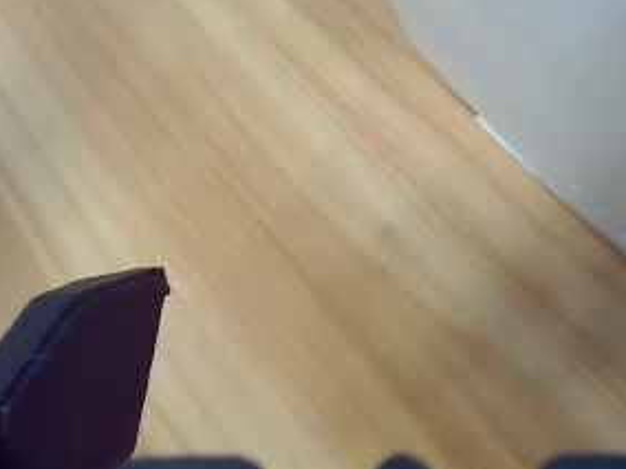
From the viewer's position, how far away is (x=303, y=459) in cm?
24.1

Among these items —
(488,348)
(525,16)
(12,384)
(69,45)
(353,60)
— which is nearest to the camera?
(12,384)

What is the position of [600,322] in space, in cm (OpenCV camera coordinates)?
(10.0, 3.0, 21.6)

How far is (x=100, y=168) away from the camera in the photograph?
12.62 inches

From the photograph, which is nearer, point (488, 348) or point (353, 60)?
point (488, 348)

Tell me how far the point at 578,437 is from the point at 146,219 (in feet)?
0.662

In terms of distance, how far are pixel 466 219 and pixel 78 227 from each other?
0.580 feet

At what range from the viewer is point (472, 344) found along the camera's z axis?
230 millimetres

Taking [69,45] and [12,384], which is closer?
[12,384]

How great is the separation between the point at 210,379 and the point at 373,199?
0.320 ft

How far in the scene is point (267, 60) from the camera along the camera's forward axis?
30.5 centimetres

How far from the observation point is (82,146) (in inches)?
12.96

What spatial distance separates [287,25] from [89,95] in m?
0.103

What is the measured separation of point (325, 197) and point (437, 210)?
48 mm

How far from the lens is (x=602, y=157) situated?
0.575 feet

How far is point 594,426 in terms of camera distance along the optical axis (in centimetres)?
20.6

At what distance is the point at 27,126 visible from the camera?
346mm

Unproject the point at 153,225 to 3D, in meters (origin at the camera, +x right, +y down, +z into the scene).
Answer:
(-0.069, -0.003, 0.300)

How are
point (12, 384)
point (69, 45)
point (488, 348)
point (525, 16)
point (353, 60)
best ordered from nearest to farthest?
point (12, 384), point (525, 16), point (488, 348), point (353, 60), point (69, 45)

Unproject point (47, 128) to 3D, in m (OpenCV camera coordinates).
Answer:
(-0.126, -0.049, 0.341)

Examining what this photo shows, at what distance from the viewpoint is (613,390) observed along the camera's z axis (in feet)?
0.679

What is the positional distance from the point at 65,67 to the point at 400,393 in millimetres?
235
